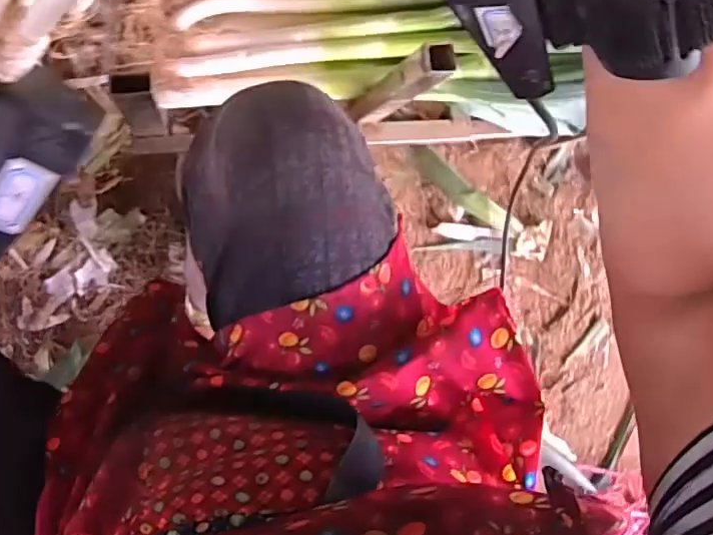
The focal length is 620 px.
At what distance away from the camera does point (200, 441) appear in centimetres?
39.9

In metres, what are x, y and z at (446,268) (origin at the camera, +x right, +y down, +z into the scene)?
(0.141, 0.005, 0.956)

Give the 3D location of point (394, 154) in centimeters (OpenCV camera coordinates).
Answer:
(5.7, -16.5, 90.0)

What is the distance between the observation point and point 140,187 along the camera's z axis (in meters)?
0.817

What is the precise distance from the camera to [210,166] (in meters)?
0.410

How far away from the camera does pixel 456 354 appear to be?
422mm

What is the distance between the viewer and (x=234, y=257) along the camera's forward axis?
0.416 metres

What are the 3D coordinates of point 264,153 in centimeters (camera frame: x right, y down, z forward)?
(-5.8, -7.3, 38.3)

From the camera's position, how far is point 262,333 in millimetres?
436

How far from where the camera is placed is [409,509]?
27.0 cm

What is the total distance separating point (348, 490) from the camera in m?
0.354

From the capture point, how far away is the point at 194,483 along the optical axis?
357 millimetres
